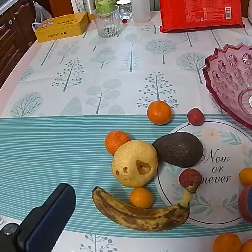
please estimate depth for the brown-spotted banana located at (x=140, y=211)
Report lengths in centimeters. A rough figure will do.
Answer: approximately 27 cm
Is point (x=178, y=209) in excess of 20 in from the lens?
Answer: no
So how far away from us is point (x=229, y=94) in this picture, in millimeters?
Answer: approximately 384 mm
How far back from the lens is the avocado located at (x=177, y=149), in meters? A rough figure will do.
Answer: approximately 0.30 m
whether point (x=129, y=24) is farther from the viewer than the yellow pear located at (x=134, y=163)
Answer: yes
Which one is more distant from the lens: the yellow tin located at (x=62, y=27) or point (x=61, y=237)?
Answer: the yellow tin located at (x=62, y=27)
